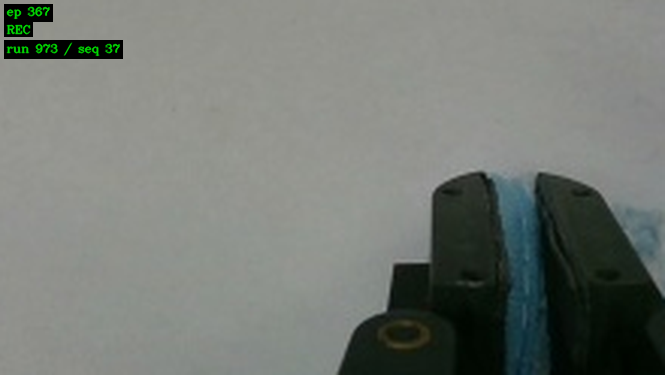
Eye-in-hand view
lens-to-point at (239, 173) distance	5.6 in
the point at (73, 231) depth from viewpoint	5.7 in
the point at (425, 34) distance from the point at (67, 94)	3.2 in
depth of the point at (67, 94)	6.3 in
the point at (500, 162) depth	5.1 in
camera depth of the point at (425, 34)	5.7 in
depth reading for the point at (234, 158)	5.6 in
